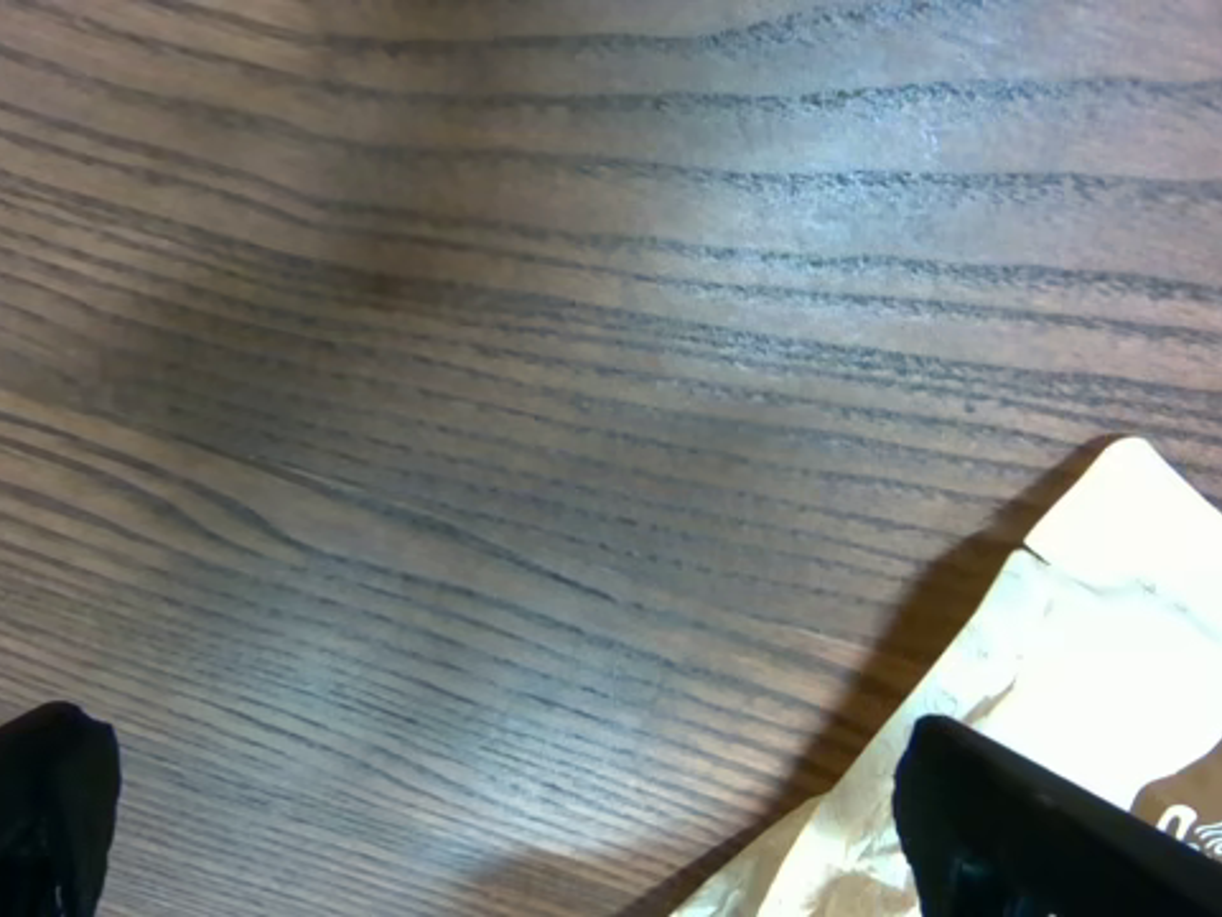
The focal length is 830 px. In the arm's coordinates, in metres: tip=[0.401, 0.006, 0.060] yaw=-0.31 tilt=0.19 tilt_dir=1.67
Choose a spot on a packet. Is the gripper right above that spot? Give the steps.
Packet: pixel (1108, 671)
Where the gripper would land: (519, 541)
Error right in the picture ≈ 0.112 m
Error up in the picture ≈ -0.022 m
Picture right, in the arm's axes = (cos(yaw), sin(yaw)) = (cos(-0.31), sin(-0.31)) = (0.952, -0.305)
Picture up, in the arm's axes = (-sin(yaw), cos(yaw)) = (0.305, 0.952)
Move = error right · picture right + error up · picture up = 0.112 · (0.952, -0.305) + (-0.022) · (0.305, 0.952) = (0.100, -0.055) m
Goal = tip + move = (0.401, 0.006) + (0.100, -0.055) = (0.501, -0.049) m
Distance to move = √(0.100² + (-0.055)²) = 0.114 m
Lined up (within 0.02 m)? 0.114 ≥ 0.02, so no
